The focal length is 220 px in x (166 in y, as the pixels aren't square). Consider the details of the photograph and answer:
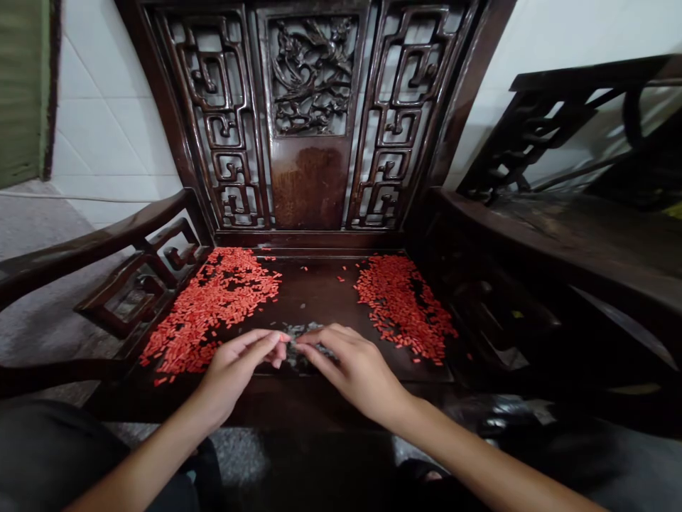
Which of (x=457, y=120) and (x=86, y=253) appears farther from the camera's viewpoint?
(x=457, y=120)

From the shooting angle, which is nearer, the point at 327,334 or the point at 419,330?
the point at 327,334

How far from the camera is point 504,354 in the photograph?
1.318 feet

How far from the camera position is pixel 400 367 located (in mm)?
388

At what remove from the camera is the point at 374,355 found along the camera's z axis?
0.262 m

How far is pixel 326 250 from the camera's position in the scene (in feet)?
2.113

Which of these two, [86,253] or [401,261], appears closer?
[86,253]

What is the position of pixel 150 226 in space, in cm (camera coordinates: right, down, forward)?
(-32.7, -6.7, 32.5)

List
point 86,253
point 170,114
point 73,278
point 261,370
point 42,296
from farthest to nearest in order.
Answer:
point 73,278
point 42,296
point 170,114
point 261,370
point 86,253

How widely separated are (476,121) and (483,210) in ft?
0.996

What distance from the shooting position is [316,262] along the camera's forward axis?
600 mm

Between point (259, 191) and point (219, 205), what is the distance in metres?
0.116

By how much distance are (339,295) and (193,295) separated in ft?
1.057

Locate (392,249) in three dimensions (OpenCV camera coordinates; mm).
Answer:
(139, -24, 673)

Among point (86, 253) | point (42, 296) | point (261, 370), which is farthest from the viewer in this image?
point (42, 296)

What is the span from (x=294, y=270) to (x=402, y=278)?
0.858 feet

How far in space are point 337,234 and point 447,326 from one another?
14.38 inches

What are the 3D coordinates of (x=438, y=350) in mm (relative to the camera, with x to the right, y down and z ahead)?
(159, 212, 416)

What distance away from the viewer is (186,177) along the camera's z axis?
45.0 cm

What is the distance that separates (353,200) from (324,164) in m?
0.128

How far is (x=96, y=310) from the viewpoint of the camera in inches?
9.36

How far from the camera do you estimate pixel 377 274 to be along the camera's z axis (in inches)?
22.59

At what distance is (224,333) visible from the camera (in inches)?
15.08
